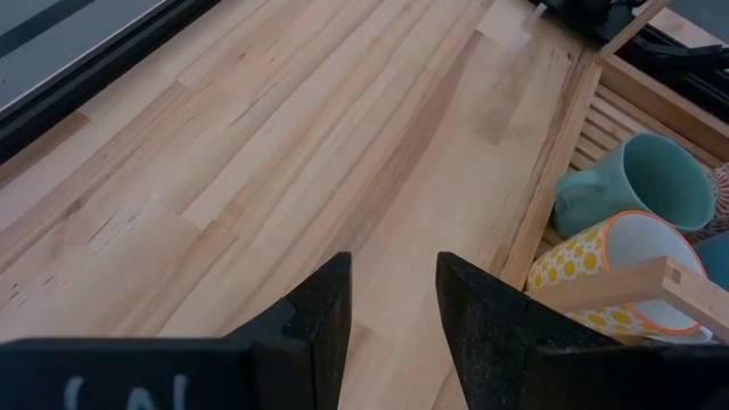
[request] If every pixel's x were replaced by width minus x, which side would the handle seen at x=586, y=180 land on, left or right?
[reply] Left
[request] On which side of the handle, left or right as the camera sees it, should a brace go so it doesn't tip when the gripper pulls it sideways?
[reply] Left
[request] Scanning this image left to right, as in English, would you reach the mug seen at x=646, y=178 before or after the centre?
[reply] After
